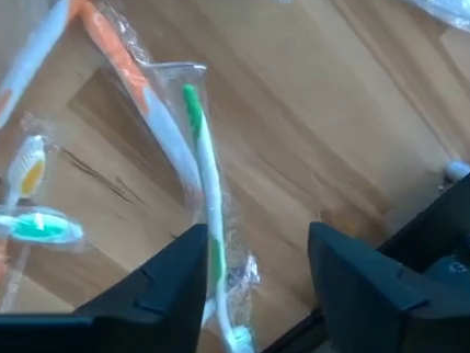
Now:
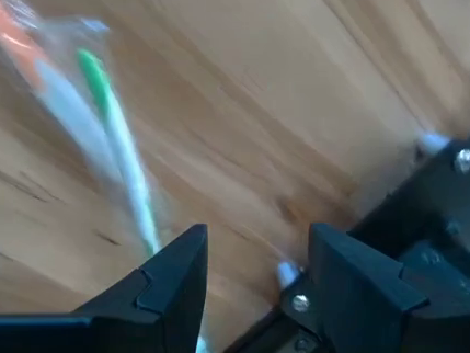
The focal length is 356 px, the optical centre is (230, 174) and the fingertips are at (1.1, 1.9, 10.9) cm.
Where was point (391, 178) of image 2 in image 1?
[422, 199]
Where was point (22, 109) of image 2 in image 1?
[127, 126]
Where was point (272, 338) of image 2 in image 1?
[310, 338]
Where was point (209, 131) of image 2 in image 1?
[268, 150]
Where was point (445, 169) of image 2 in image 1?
out of view
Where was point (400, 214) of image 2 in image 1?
[429, 230]
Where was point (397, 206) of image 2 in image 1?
[426, 223]
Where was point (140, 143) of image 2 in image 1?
[216, 157]
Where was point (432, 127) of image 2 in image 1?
[459, 157]
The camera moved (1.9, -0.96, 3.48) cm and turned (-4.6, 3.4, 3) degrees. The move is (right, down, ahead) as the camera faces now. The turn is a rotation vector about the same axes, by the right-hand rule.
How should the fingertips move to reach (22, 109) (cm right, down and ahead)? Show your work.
In image 1: (127, 126)
Lens distortion: small
Corrected for the turn = (127, 126) rotated by (4.6, -3.4, -3) degrees = (99, 102)
Parallax in x = 99 - 22 = 77 px
Pixels from centre = 99 - 230 = -131 px
Depth = (focal length * move right - pixels from centre * move ahead) / parallax = (356 * 1.9 - (-131) * 3.48) / 77 = (676.4 - (-455.88)) / 77 = 1132.28 / 77 = 14.7 cm
Right of the camera = (x - centre x) * depth / focal length = (22 - 230) * 14.7 / 356 = -8.6 cm
Down from the camera = (y - centre y) * depth / focal length = (109 - 174) * 14.7 / 356 = -2.7 cm
From the fingertips = (right, down, depth) - fingertips = (-8.6, -2.7, 14.7) - (1.1, 1.9, 10.9) = (-9.7, -4.6, 3.8) cm
Is that point where the fingertips would close? no
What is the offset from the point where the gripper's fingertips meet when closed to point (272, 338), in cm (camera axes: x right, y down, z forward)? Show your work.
In image 1: (310, 338)
Lens distortion: small
Corrected for the turn = (310, 338) rotated by (4.6, -3.4, -3) degrees = (293, 299)
Parallax in y = 299 - 338 = -39 px
Pixels from centre = 299 - 174 = 125 px
Depth = (focal length * move down - pixels from centre * move ahead) / parallax = (356 * (-0.96) - 125 * 3.48) / (-39) = (-341.76 - 435) / (-39) = -776.76 / (-39) = 19.9 cm
Right of the camera = (x - centre x) * depth / focal length = (272 - 230) * 19.9 / 356 = 2.3 cm
Down from the camera = (y - centre y) * depth / focal length = (338 - 174) * 19.9 / 356 = 9.2 cm
From the fingertips = (right, down, depth) - fingertips = (2.3, 9.2, 19.9) - (1.1, 1.9, 10.9) = (1.2, 7.3, 9.0) cm
Is that point where the fingertips would close? no
